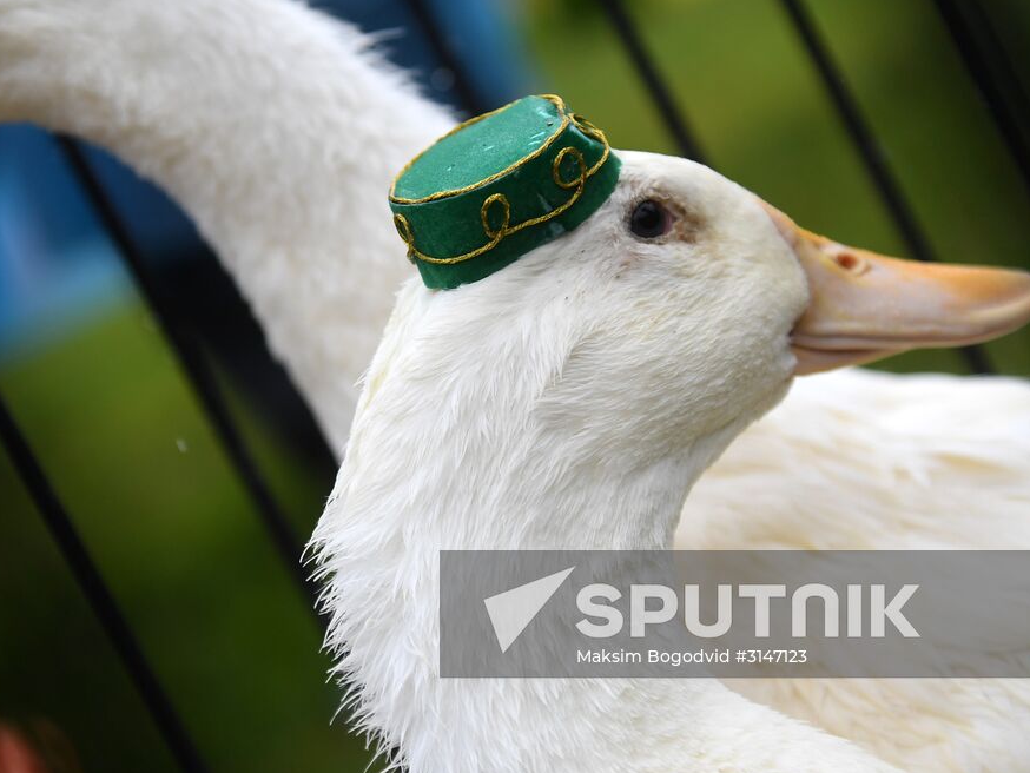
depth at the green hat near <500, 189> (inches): 19.1
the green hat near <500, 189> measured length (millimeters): 50
